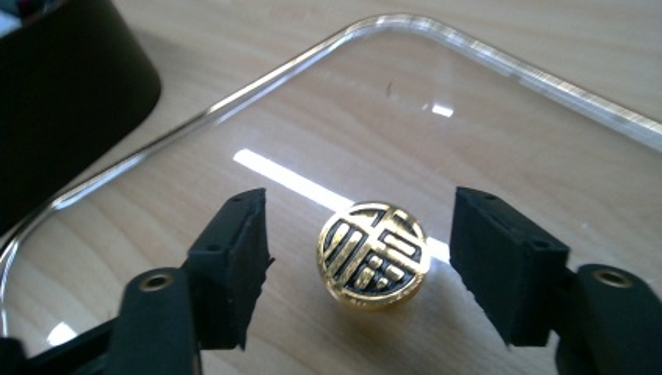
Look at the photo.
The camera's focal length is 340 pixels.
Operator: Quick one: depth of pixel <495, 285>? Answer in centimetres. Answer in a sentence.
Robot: It's 7.6 cm away.
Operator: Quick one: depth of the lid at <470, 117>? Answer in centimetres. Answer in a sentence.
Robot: It's 15.9 cm away.
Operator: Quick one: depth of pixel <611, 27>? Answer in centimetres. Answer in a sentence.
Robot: It's 18.2 cm away.
